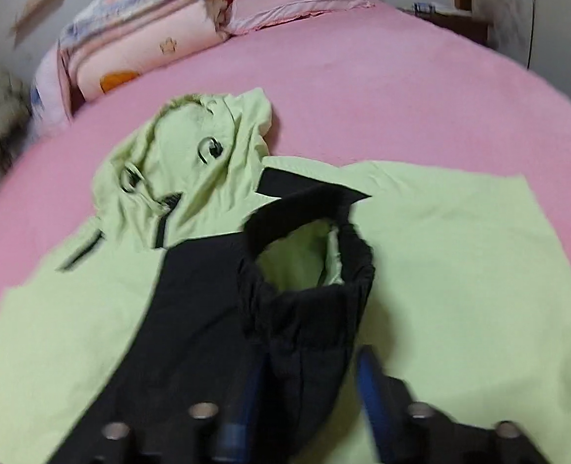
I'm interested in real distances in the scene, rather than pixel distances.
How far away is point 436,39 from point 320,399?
2.570ft

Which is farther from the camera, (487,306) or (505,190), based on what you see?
(505,190)

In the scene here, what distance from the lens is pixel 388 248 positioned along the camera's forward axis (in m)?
0.183

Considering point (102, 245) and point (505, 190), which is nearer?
point (505, 190)

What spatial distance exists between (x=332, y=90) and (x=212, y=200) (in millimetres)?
258

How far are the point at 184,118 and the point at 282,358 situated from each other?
343 mm

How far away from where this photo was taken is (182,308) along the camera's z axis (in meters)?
0.182

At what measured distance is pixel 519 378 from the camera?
0.323 feet

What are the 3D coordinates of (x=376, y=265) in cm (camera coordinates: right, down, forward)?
(5.6, 2.0, 17.8)

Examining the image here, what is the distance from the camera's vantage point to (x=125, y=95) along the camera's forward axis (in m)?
0.824

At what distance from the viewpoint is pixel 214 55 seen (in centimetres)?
82.7

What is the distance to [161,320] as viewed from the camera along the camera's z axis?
0.591 feet

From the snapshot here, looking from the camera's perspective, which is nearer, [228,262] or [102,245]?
[228,262]

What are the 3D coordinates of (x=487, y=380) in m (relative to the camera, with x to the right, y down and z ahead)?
(0.096, 0.068, 0.107)

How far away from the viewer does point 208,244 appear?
0.217m

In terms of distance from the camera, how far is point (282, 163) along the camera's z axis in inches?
10.73

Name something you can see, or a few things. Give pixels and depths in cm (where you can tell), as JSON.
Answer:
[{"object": "black sleeve", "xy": [309, 309], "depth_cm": 10.6}, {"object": "pink bed", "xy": [408, 93], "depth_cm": 35.4}, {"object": "folded quilt", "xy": [142, 38]}, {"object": "light green hooded jacket", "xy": [433, 280], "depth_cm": 15.6}]

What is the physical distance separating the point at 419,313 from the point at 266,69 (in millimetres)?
572
